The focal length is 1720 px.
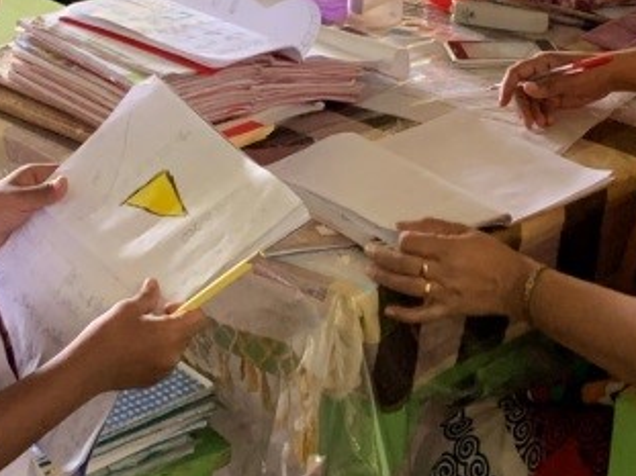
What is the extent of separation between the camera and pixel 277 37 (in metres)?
1.93

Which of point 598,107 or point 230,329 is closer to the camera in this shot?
point 230,329

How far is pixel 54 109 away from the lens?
190 centimetres

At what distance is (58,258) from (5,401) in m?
0.24

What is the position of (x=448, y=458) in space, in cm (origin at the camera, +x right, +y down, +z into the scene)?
(14, 24, 185)

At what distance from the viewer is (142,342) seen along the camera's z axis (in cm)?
136

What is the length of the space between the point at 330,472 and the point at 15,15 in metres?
1.26

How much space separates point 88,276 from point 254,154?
15.9 inches

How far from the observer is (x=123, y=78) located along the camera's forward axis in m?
1.84

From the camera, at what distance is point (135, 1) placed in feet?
6.67

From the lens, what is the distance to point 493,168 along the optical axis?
6.09 ft

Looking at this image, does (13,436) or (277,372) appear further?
(277,372)

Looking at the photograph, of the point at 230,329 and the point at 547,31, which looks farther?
the point at 547,31

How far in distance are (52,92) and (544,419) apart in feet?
2.10

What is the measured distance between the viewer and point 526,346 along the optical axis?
190cm

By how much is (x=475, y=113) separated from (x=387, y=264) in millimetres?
434

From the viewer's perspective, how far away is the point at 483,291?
1.64 m

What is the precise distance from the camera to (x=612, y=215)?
1869 mm

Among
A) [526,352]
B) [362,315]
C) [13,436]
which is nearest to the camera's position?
[13,436]

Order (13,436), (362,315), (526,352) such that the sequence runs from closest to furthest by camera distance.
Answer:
(13,436) → (362,315) → (526,352)

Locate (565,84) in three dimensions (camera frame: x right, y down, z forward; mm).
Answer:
(288, -178, 1996)

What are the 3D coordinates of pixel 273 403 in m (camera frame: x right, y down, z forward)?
(-0.04, 0.16, 1.72)

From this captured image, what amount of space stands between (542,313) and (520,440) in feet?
0.71
